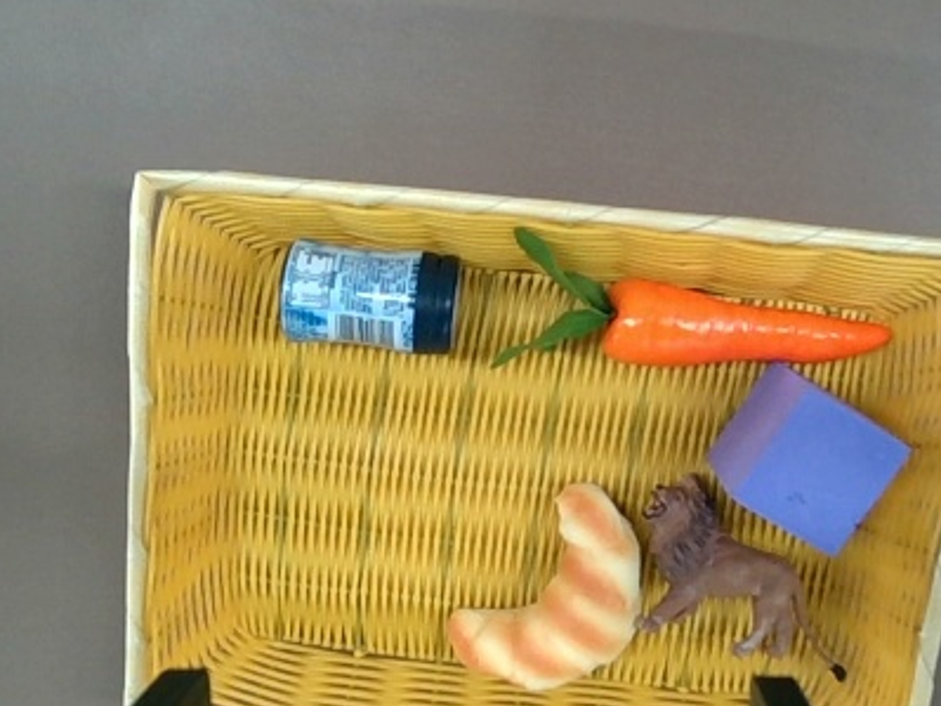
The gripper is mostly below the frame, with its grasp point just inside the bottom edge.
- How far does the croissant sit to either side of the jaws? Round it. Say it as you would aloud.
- one centimetre right
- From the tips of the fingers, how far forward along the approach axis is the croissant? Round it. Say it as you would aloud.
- twenty-nine centimetres
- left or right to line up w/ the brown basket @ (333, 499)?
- left
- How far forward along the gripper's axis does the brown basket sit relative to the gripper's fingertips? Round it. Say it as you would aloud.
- thirty-one centimetres
